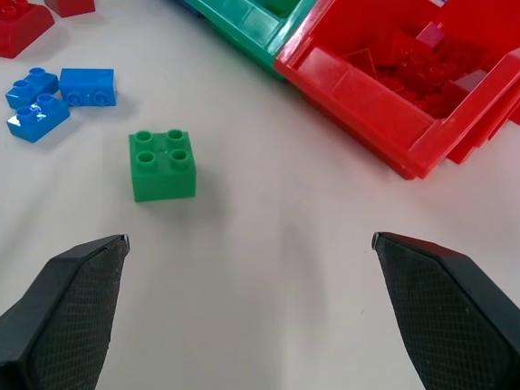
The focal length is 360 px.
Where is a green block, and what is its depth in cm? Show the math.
Location: (161, 163)
Endpoints: (160, 133), (165, 198)
Apparent size = √((165 − 160)² + (198 − 133)²) = 65 px
Actual size ≈ 3.5 cm
Depth = focal length × actual size / apparent size = 360 × 3.5 / 65 = 19.4 cm
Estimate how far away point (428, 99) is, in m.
0.219
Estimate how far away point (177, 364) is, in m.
0.134
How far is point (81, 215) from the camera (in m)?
0.176
